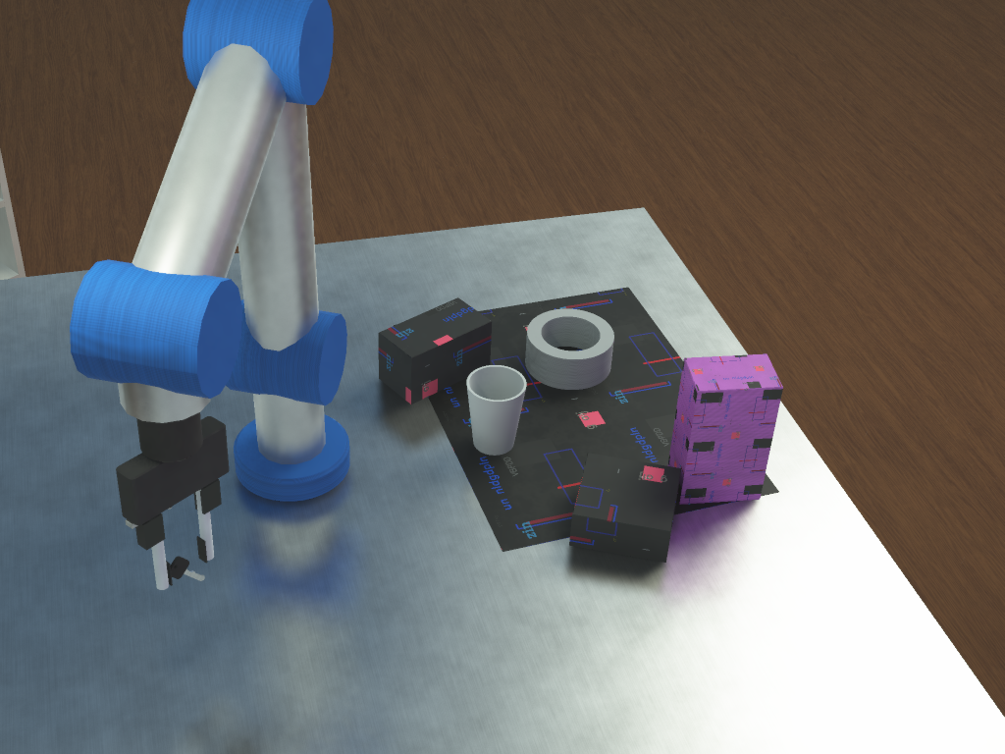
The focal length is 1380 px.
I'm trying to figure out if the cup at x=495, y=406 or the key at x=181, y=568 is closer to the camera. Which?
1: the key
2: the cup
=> 1
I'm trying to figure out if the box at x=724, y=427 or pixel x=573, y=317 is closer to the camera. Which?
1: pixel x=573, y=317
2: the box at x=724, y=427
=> 2
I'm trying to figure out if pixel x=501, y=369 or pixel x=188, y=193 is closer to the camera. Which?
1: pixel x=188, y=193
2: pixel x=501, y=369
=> 1
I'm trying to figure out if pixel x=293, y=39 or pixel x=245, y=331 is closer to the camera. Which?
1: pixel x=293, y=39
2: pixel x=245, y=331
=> 1
